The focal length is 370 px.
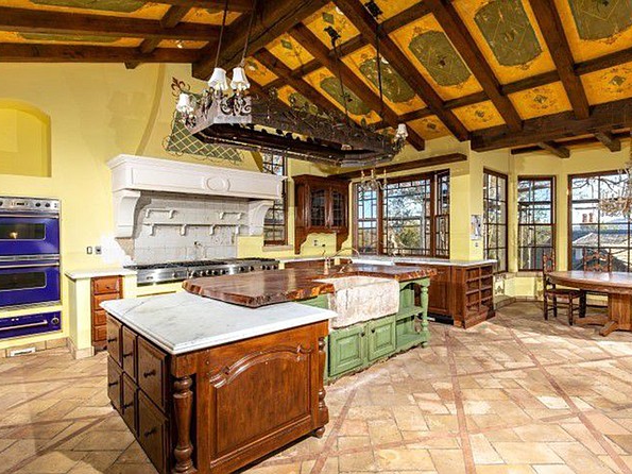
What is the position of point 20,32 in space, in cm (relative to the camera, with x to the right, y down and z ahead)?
(-269, -186, 348)

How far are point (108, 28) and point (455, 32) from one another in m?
3.53

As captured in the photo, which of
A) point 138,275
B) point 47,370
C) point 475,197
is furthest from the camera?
point 475,197

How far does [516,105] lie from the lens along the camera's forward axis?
5.02 m

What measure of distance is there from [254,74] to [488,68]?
354 cm

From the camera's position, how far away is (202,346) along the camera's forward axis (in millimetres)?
1788

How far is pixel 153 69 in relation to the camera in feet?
17.8

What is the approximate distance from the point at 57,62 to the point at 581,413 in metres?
6.23

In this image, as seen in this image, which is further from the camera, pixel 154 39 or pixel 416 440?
pixel 154 39

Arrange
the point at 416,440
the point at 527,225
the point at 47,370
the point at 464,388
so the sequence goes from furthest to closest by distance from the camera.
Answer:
the point at 527,225
the point at 47,370
the point at 464,388
the point at 416,440

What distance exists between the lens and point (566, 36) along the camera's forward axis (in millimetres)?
3787

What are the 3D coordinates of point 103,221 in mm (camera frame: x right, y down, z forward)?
(-2813, -204, 5024)

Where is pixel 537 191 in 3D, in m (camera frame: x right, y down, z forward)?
(4.46, -0.91, 7.30)

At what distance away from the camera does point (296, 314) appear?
2.30 meters

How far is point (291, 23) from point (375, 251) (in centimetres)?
450

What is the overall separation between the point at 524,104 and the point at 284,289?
4.37 meters

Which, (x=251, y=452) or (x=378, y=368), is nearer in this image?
(x=251, y=452)

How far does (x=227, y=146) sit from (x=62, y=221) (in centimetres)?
283

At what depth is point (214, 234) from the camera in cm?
604

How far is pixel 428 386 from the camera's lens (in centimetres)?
332

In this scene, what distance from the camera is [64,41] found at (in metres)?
4.19

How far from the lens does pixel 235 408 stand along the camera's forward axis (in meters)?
1.98
